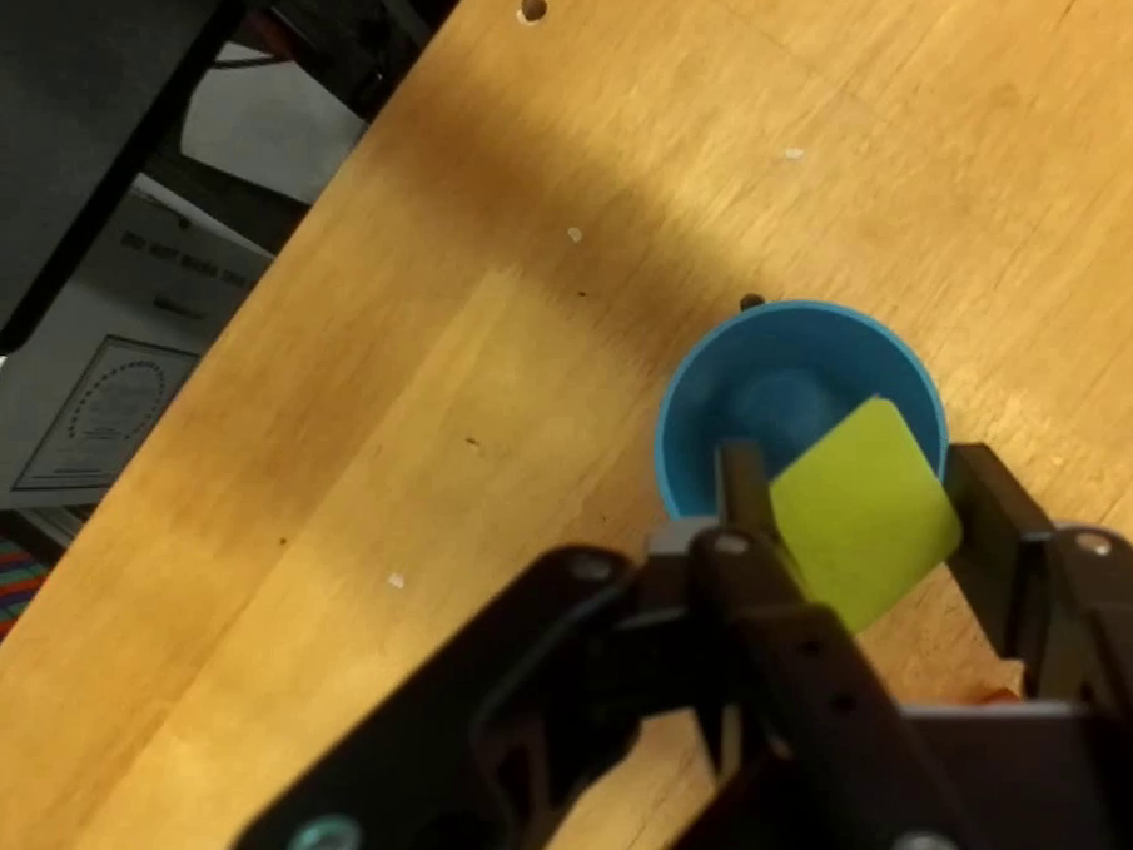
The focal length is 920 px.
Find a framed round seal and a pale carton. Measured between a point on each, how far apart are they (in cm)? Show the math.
Framed round seal: pixel (114, 404), depth ≈ 91.1 cm
Pale carton: pixel (154, 324), depth ≈ 89.5 cm
Difference in the image plane ≈ 9.2 cm
Depth difference = 91.1 - 89.5 = 1.6 cm
Total distance = √(difference in the image plane² + depth difference²) = √(9.2² + 1.6²) = 9.3 cm
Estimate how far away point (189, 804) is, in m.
0.328
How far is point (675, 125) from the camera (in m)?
0.325
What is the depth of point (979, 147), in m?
0.318
